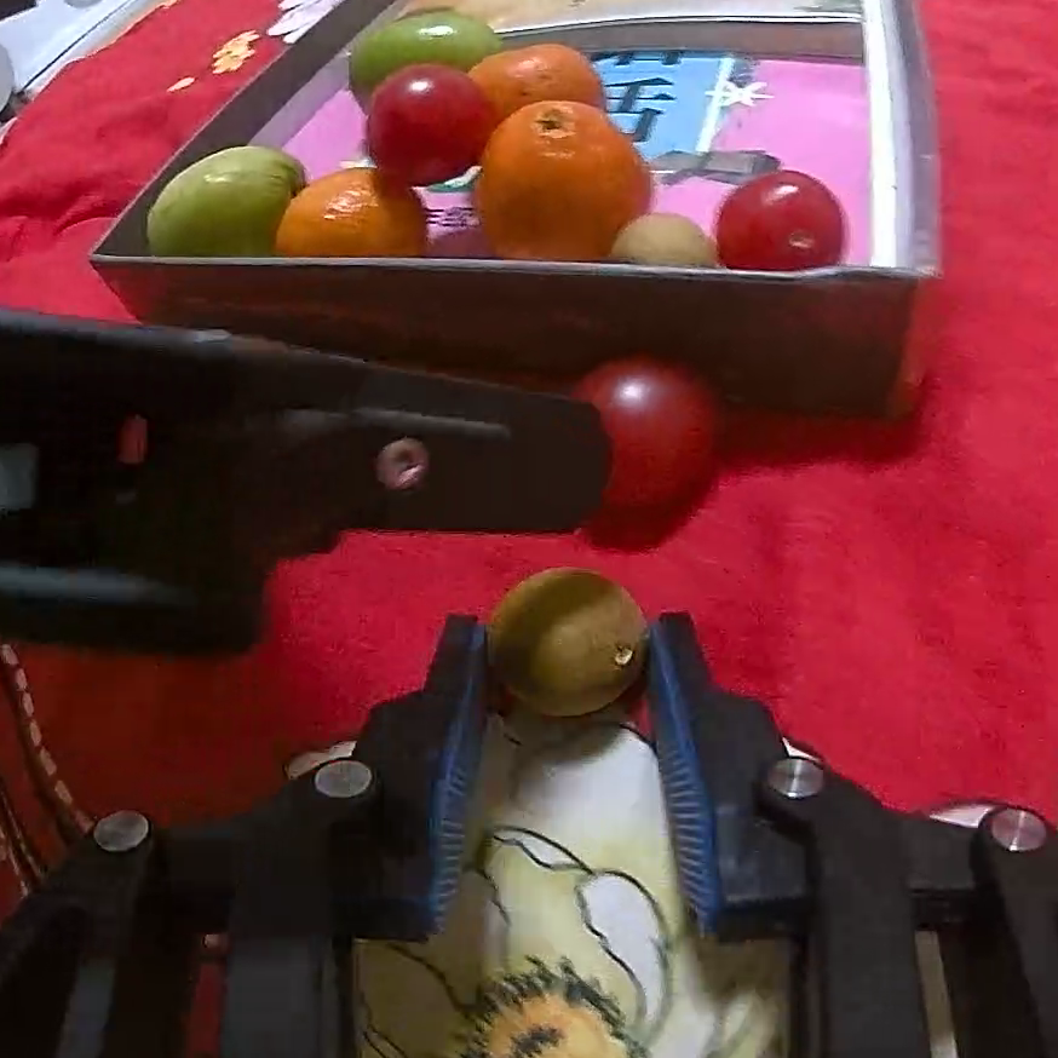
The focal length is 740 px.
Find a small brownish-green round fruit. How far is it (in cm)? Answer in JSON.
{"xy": [568, 639], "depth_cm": 11.1}
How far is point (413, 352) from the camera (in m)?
0.17
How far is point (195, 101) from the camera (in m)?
0.30
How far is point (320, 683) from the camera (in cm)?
13.2
